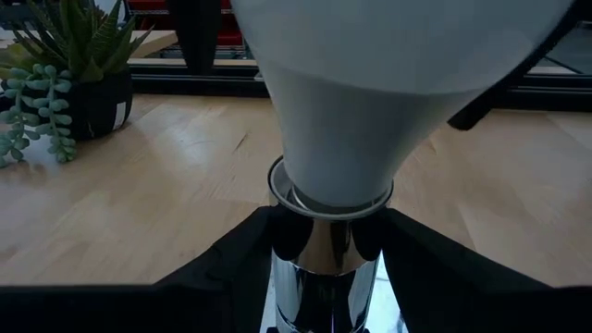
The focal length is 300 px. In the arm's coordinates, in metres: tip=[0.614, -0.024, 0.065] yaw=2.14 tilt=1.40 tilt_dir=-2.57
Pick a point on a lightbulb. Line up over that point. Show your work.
Lightbulb: pixel (338, 120)
Going straight down, the gripper lands at: (319, 316)
Gap right in the picture ≈ -0.002 m
Gap up in the picture ≈ -0.029 m (measured in the arm's xy plane; from this camera angle, the point appears above the landing spot)
Picture right, in the arm's axes = (cos(yaw), sin(yaw)) = (cos(2.14), sin(2.14)) = (-0.539, 0.842)
Picture up, in the arm's axes = (-sin(yaw), cos(yaw)) = (-0.842, -0.539)
Move = gap right × picture right + gap up × picture up = -0.002 × (-0.539, 0.842) + (-0.029) × (-0.842, -0.539) = (0.025, 0.014) m
Goal = tip + move = (0.614, -0.024) + (0.025, 0.014) = (0.639, -0.010) m
Length of the move = √(0.025² + 0.014²) = 0.029 m
Lined up already (within 0.02 m)? 0.029 ≥ 0.02, so no
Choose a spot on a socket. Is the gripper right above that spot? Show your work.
Socket: pixel (322, 268)
Going straight down, the gripper lands at: (319, 316)
Gap right in the picture ≈ -0.002 m
Gap up in the picture ≈ -0.024 m (measured in the arm's xy plane; from this camera angle, the point appears above the landing spot)
Picture right, in the arm's axes = (cos(yaw), sin(yaw)) = (cos(2.14), sin(2.14)) = (-0.539, 0.842)
Picture up, in the arm's axes = (-sin(yaw), cos(yaw)) = (-0.842, -0.539)
Move = gap right × picture right + gap up × picture up = -0.002 × (-0.539, 0.842) + (-0.024) × (-0.842, -0.539) = (0.021, 0.011) m
Goal = tip + move = (0.614, -0.024) + (0.021, 0.011) = (0.635, -0.013) m
Length of the move = √(0.021² + 0.011²) = 0.024 m
Lined up (within 0.02 m)? 0.024 ≥ 0.02, so no
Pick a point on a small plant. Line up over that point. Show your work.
Small plant: pixel (55, 83)
Going straight down, the gripper lands at: (319, 316)
Gap right in the picture ≈ -0.205 m
Gap up in the picture ≈ 0.153 m
Picture right, in the arm's axes = (cos(yaw), sin(yaw)) = (cos(2.14), sin(2.14)) = (-0.539, 0.842)
Picture up, in the arm's axes = (-sin(yaw), cos(yaw)) = (-0.842, -0.539)
Move = gap right × picture right + gap up × picture up = -0.205 × (-0.539, 0.842) + 0.153 × (-0.842, -0.539) = (-0.018, -0.255) m
Goal = tip + move = (0.614, -0.024) + (-0.018, -0.255) = (0.596, -0.279) m
Length of the move = √((-0.018)² + (-0.255)²) = 0.256 m
Lined up already (within 0.02 m)? 0.256 ≥ 0.02, so no
